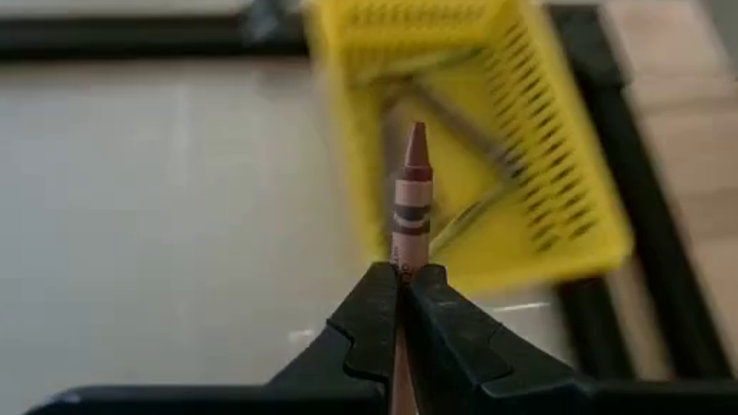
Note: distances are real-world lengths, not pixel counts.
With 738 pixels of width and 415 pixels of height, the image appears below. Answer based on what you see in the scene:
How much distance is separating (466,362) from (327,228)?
0.588ft

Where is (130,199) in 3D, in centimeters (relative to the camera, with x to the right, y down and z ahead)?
(-11.8, -0.4, 22.8)

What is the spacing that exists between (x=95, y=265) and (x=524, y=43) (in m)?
0.240

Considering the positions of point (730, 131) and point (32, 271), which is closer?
point (32, 271)

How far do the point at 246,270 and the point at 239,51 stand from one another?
124mm

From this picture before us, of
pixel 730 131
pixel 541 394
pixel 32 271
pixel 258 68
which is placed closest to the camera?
pixel 541 394

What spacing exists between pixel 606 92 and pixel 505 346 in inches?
10.29

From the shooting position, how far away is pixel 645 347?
0.778 ft

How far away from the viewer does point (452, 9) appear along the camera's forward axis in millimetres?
248

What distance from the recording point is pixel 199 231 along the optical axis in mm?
229

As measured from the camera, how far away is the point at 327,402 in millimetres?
33

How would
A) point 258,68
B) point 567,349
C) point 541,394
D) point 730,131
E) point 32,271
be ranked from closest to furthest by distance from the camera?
point 541,394 < point 32,271 < point 567,349 < point 258,68 < point 730,131

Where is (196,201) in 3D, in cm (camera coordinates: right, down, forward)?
(-8.7, -0.3, 23.4)

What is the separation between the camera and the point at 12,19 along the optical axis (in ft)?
0.778

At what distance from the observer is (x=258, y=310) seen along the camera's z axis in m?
0.221

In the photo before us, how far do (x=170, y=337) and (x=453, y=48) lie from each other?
215 mm

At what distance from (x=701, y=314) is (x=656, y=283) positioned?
0.085 feet

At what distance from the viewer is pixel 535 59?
23.9 cm

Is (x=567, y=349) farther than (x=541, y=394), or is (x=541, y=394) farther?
(x=567, y=349)

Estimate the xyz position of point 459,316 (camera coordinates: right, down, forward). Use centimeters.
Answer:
(1.5, 1.8, 7.9)

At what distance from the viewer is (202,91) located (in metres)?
0.255

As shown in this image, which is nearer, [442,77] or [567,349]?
[567,349]

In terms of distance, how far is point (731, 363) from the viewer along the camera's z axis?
0.234 meters
